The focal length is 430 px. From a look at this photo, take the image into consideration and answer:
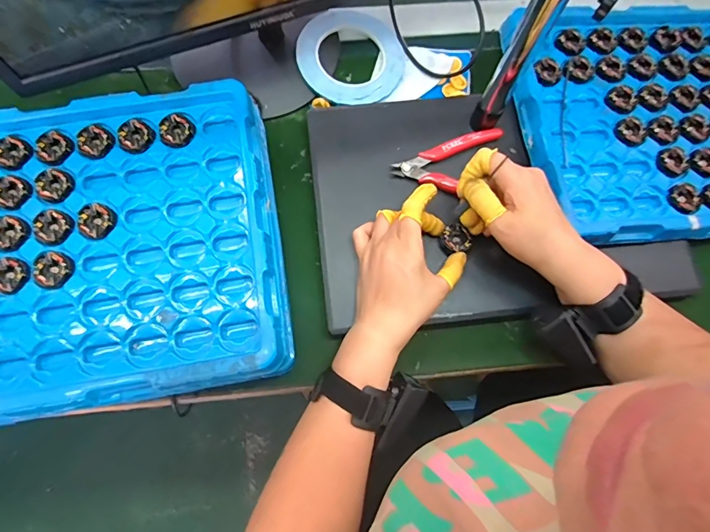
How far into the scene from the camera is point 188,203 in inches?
15.53

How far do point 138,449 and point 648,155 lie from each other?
45.43 inches

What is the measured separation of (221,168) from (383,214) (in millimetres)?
158

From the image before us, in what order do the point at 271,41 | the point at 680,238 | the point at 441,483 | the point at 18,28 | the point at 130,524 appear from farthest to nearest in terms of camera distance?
the point at 130,524
the point at 271,41
the point at 680,238
the point at 18,28
the point at 441,483

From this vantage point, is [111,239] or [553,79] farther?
[553,79]

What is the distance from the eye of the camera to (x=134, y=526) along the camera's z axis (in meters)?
1.008

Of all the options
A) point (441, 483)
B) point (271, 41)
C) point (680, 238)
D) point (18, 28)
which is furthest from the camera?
point (271, 41)

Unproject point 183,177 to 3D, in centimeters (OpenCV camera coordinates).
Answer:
(-15.9, -8.2, 40.0)

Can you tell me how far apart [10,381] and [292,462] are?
240mm

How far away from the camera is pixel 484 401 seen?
2.114 feet

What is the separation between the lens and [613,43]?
0.490m

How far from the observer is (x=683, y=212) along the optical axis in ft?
1.457

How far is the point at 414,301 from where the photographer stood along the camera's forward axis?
37.2cm

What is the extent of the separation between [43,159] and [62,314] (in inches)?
5.83

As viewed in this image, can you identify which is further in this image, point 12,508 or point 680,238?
point 12,508

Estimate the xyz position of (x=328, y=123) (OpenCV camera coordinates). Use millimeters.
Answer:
(-29, -151, 458)

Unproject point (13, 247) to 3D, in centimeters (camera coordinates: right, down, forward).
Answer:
(-29.9, -1.6, 37.7)

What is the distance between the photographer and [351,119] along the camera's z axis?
0.463 m

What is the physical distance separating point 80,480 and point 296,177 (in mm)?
1021

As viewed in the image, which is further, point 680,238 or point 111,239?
point 680,238

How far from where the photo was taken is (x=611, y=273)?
0.375m

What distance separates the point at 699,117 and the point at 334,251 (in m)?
0.428

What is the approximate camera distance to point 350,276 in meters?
0.433
